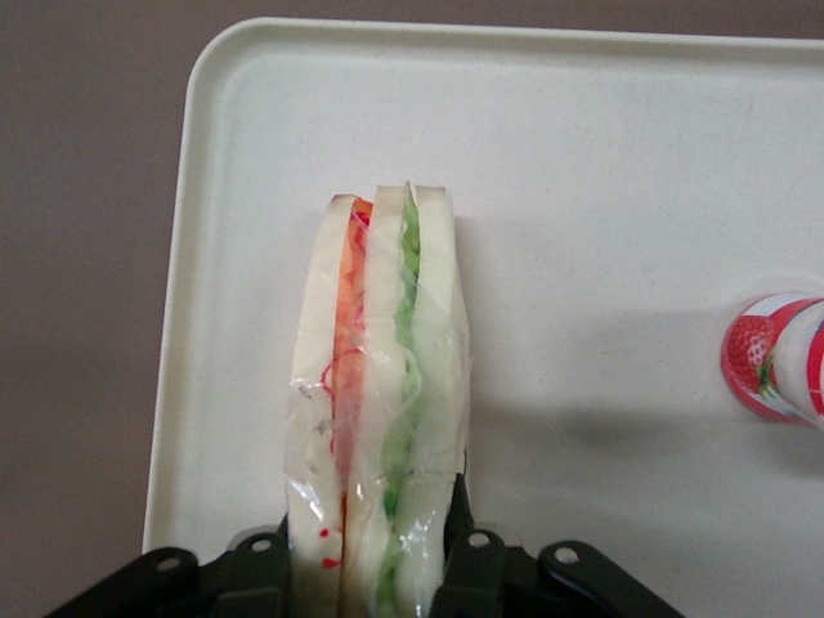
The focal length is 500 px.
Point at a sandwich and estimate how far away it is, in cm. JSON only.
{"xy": [379, 393], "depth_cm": 12.6}
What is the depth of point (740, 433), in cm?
19.3
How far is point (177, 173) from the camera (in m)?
0.228
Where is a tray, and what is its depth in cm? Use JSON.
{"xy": [634, 177], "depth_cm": 19.8}
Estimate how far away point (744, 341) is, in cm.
17.8
